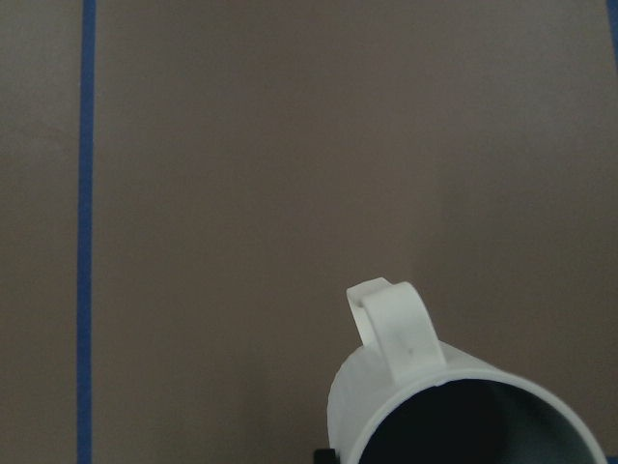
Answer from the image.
Query: In this picture, how far from the camera is the spot at (365, 304)?
Result: I'd say 0.178m.
Query: If I'm looking through this camera, how far away is the spot at (587, 211)?
Result: It's roughly 0.321m from the lens.
Query: Can you measure the spot at (97, 411) to the spot at (116, 423)?
Result: The distance is about 0.016m.
Query: Can you tell how far the spot at (239, 253) is from the camera?
Result: The camera is 0.316m from the spot at (239, 253).
Query: Please report the distance between the lens and the spot at (66, 72).
Result: Somewhere near 0.333m.
Query: What's the 3D distance the spot at (126, 357) to the spot at (239, 253)?
Result: I'd say 0.104m.
